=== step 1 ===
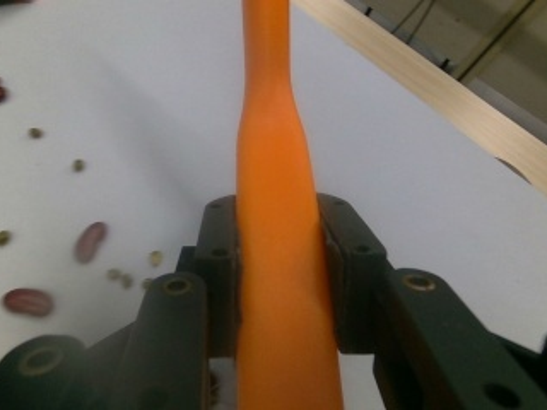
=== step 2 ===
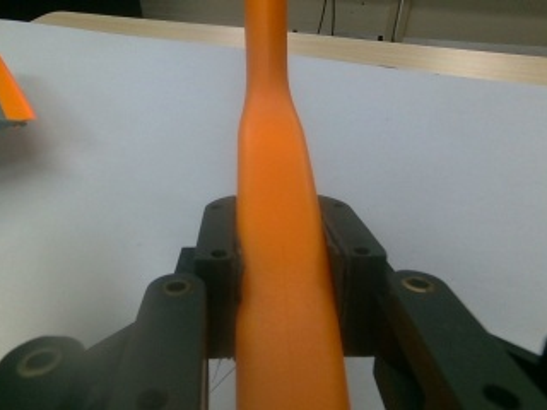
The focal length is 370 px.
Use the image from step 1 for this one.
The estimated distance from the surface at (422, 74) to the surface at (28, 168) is 309 mm.
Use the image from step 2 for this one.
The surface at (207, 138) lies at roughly 282 mm from the camera.
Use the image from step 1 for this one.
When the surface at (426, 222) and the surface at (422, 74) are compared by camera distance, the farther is the surface at (422, 74).
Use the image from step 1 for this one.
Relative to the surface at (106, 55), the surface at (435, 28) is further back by 985 mm.
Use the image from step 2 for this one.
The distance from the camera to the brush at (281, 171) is 110 mm.
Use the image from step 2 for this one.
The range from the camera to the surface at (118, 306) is 184 mm.
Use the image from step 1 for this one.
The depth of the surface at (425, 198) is 217 mm.
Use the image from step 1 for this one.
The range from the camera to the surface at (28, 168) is 148 mm.
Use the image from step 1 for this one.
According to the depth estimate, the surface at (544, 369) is 61 mm from the camera.
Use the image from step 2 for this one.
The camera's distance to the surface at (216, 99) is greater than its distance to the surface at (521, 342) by 150 mm.
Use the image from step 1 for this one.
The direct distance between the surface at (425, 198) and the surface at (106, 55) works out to 195 mm.
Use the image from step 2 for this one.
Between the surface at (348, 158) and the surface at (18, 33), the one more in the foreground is the surface at (348, 158).
